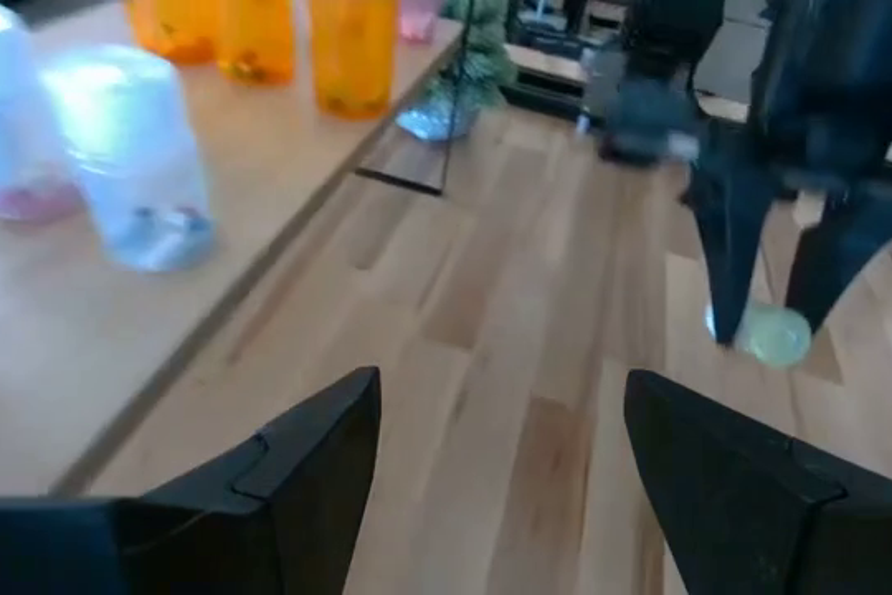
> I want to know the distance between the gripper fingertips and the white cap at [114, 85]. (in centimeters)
The white cap at [114, 85] sits 13.1 cm from the gripper's fingertips.
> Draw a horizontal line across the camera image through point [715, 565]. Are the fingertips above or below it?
The fingertips appear above point [715, 565] in the camera image.
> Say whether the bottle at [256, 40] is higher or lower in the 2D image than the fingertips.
The bottle at [256, 40] is higher in the 2D image.
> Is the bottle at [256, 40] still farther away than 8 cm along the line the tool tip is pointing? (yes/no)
yes
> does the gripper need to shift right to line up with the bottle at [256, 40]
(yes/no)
no
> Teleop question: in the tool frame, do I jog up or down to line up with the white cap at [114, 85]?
In the end effector's frame, the vertical direction toward the white cap at [114, 85] is up.
